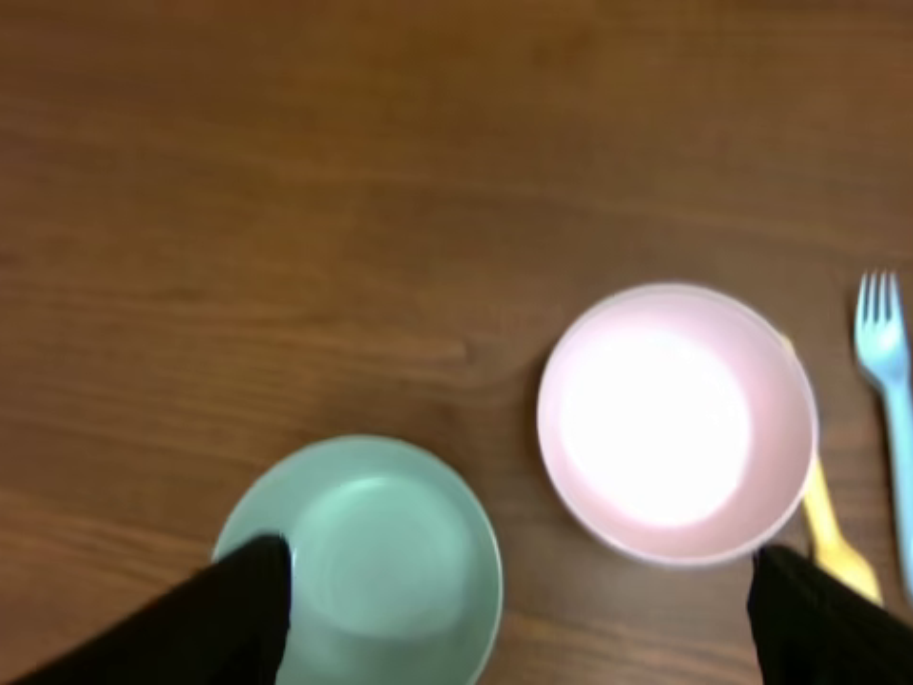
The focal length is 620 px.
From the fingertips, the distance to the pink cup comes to 23.0 centimetres.
